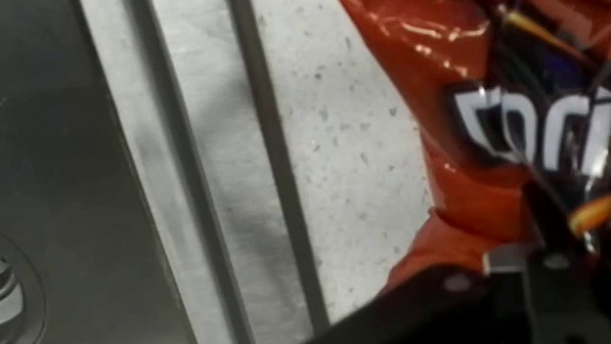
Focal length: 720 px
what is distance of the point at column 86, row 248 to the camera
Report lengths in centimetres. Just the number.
41.2

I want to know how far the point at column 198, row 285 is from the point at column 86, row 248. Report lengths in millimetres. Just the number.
166

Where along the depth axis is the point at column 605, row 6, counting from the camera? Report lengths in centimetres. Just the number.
13.5

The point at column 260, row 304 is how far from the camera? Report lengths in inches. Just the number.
10.6

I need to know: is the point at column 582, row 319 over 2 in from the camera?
yes

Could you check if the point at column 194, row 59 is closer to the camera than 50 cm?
yes

